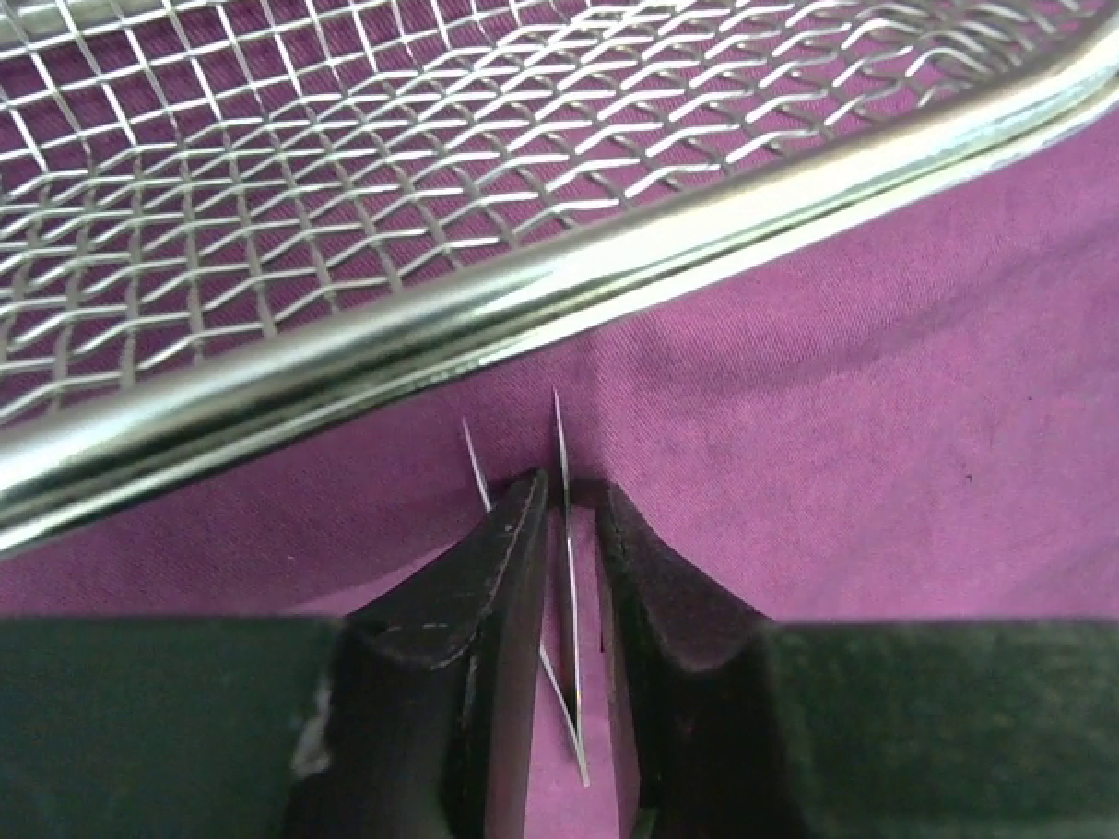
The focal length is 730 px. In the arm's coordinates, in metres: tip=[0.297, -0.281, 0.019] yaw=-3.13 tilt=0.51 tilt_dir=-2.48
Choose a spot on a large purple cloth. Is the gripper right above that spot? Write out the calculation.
Large purple cloth: pixel (911, 419)
Going straight down, the gripper lands at: (567, 493)
Error right in the picture: about 0.096 m
Error up in the picture: about -0.007 m (measured parallel to the ground, though from here the point appears above the landing spot)
Picture right, in the arm's axes = (cos(yaw), sin(yaw)) = (cos(-3.13), sin(-3.13)) = (-1.000, -0.012)
Picture up, in the arm's axes = (-sin(yaw), cos(yaw)) = (0.012, -1.000)
Move = error right * picture right + error up * picture up = 0.096 * (-1.000, -0.012) + (-0.007) * (0.012, -1.000) = (-0.096, 0.006) m
Goal = tip + move = (0.297, -0.281) + (-0.096, 0.006) = (0.201, -0.275) m
Distance to move = sqrt((-0.096)^2 + 0.006^2) = 0.096 m
Lined up (within 0.02 m)? 0.096 >= 0.02, so no
